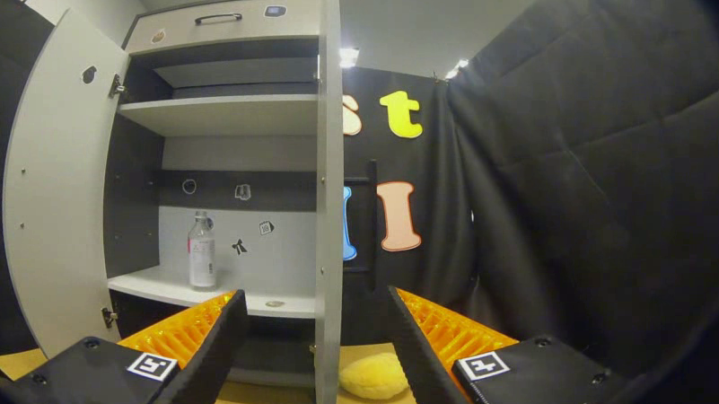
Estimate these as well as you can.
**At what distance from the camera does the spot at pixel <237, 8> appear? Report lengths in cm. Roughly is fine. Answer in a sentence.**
Measured from the camera, the spot at pixel <237, 8> is 48 centimeters away.

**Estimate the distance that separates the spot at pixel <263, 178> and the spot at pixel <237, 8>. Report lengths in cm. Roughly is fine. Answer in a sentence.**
A string stretched from the spot at pixel <263, 178> to the spot at pixel <237, 8> would measure 54 centimeters.

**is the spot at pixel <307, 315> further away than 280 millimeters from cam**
Yep.

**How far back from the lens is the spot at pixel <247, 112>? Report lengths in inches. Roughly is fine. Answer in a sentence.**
Relative to the camera, the spot at pixel <247, 112> sits at a depth of 22 inches.

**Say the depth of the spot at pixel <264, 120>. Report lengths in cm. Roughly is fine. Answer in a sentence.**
The range from the camera to the spot at pixel <264, 120> is 63 centimeters.

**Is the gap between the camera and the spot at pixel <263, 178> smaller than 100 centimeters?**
Yep.

